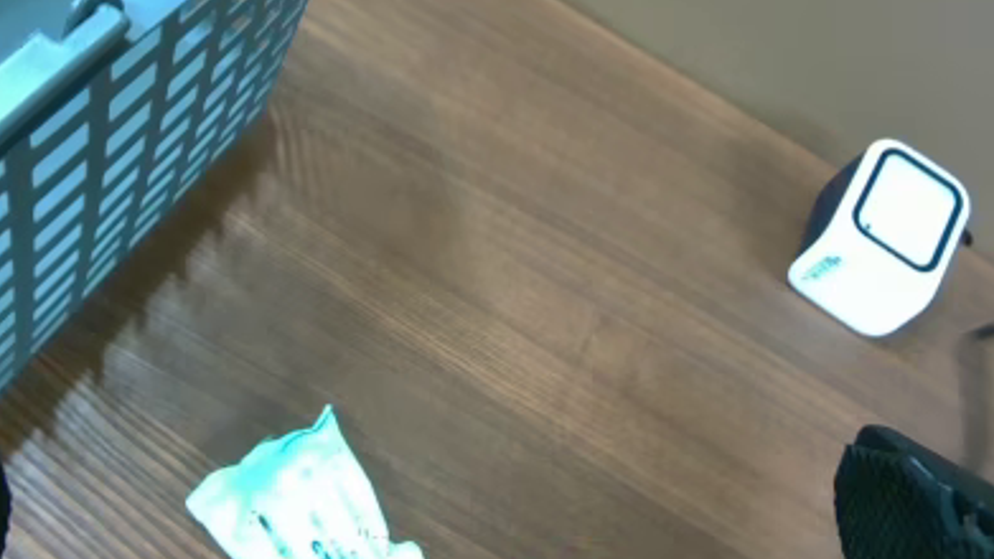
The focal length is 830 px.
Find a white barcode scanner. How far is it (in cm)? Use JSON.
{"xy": [891, 217], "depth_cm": 60.6}
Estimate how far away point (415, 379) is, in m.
0.493
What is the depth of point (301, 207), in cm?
53.9
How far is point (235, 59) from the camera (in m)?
0.378
